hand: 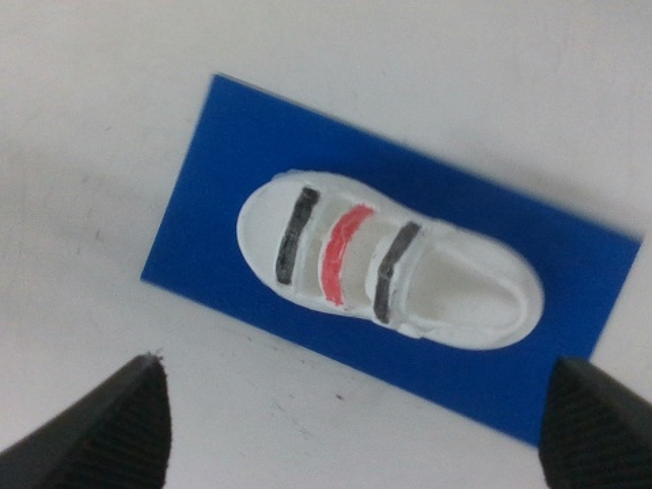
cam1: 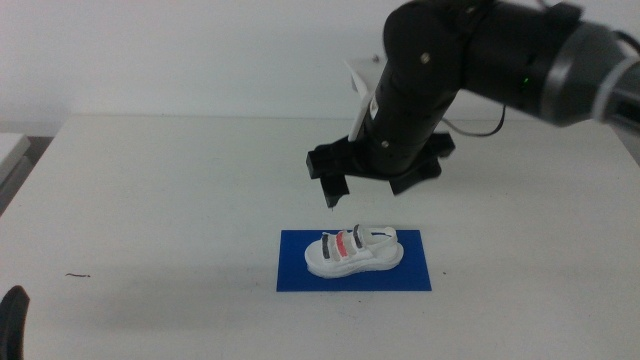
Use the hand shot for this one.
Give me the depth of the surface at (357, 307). 9.2 inches.
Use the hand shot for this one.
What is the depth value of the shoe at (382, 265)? 8.8 inches.
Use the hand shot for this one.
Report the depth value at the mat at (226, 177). 10.5 inches.
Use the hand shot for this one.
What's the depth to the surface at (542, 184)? 10.1 inches.
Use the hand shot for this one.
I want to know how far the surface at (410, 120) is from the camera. 10.2 inches.
